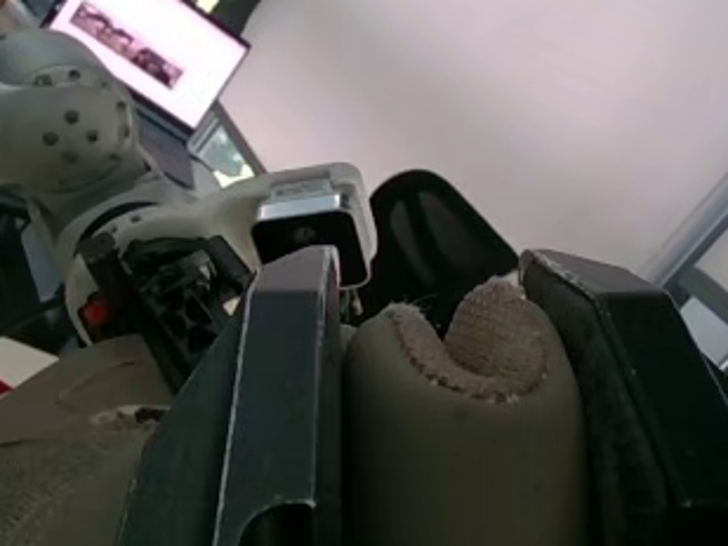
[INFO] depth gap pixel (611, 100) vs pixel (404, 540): 1248 millimetres
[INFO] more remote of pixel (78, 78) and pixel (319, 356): pixel (78, 78)
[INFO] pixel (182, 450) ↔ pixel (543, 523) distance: 28 millimetres
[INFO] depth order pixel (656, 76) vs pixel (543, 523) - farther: pixel (656, 76)
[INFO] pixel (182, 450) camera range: 68 millimetres
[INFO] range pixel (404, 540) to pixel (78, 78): 329 millimetres
